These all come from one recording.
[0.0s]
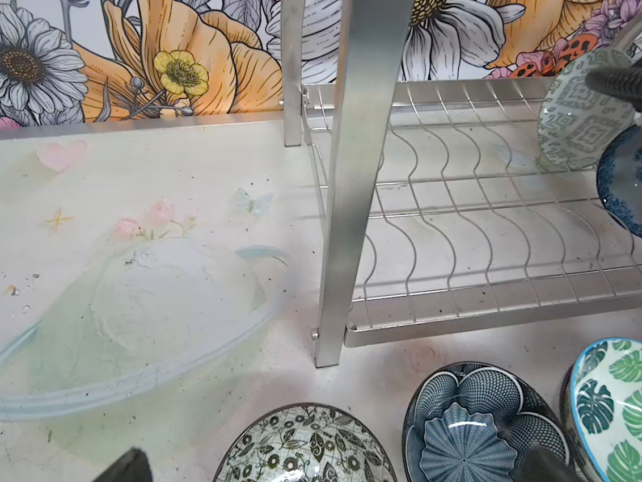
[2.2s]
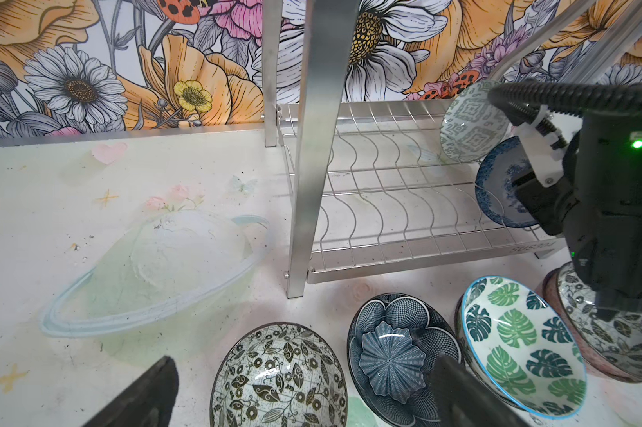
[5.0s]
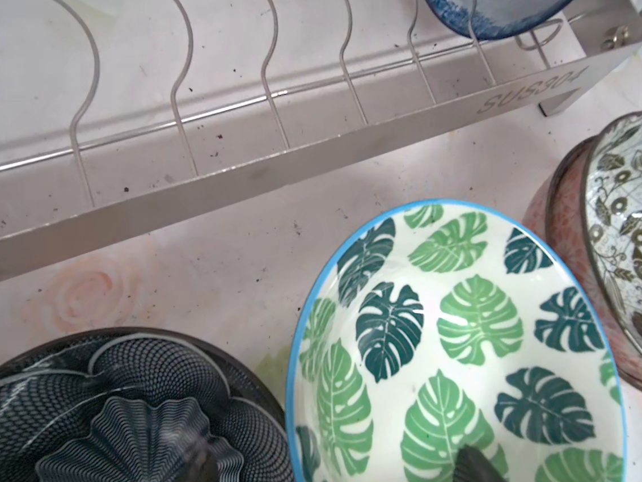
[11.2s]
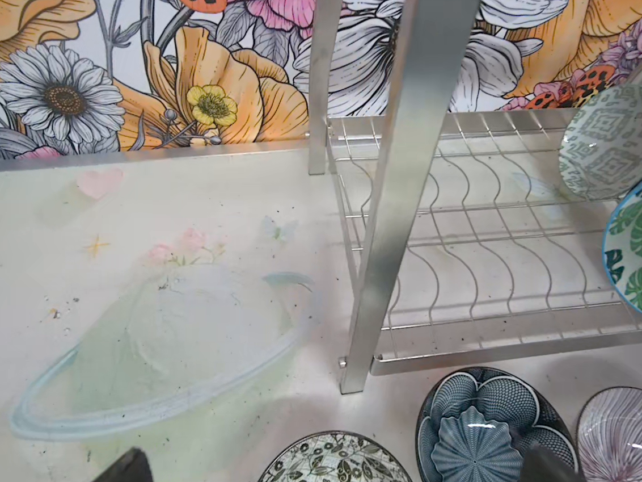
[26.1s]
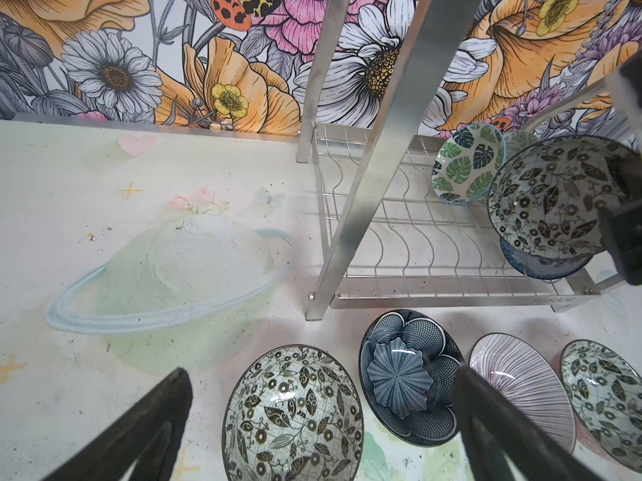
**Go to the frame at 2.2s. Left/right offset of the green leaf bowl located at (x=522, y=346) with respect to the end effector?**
24.4 cm to the right, roughly.

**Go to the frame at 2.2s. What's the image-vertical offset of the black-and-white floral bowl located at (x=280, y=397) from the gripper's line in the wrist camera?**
18.5 cm down in the tool frame.

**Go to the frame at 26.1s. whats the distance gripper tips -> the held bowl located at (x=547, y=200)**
Looks like 33.3 cm.

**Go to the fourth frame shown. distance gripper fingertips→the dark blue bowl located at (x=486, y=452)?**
roughly 26.7 cm

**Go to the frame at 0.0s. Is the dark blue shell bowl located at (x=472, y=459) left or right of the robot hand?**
Going by the photo, right.

